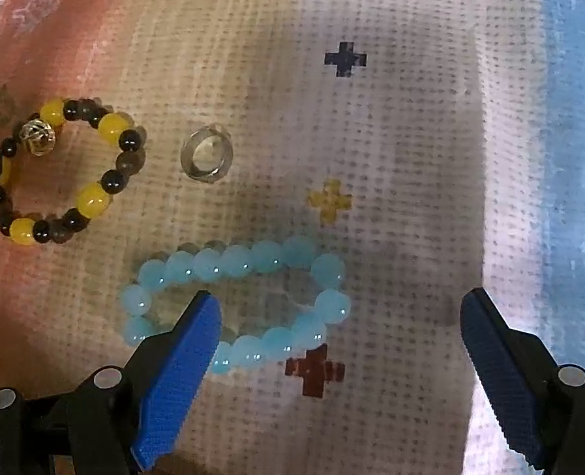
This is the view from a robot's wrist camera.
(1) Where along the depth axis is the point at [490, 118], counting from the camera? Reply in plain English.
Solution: I'd say 132 mm.
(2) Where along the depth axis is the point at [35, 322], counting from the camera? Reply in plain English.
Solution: I'd say 146 mm.
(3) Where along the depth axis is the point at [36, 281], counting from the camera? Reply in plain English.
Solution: I'd say 149 mm.
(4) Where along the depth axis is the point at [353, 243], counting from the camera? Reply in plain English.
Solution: I'd say 134 mm.
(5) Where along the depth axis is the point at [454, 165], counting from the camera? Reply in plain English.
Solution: I'd say 131 mm.
